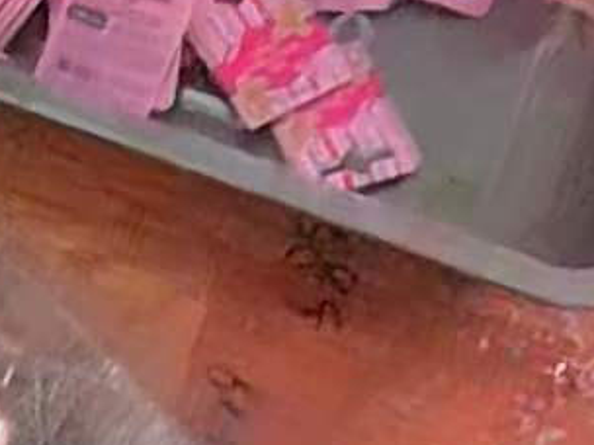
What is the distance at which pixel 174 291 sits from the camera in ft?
1.33

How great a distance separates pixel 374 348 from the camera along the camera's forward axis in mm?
407

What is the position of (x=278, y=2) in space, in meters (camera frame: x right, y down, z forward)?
(-0.008, -0.082, 0.444)

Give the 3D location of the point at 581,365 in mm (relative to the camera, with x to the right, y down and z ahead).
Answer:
(95, 49, 411)

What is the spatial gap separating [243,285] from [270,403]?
1.71 inches

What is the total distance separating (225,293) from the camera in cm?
40.8

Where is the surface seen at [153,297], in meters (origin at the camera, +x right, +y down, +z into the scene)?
(-0.050, 0.026, 0.403)

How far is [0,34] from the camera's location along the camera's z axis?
0.43 m

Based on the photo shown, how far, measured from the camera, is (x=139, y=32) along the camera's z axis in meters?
0.42

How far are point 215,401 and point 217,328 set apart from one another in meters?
0.03

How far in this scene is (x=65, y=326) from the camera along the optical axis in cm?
38.9

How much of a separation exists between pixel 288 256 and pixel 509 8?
0.14m

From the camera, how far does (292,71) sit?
1.432ft

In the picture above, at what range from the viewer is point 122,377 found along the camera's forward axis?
0.39 m

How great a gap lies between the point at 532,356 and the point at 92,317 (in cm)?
15.0

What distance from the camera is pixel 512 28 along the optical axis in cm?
46.7
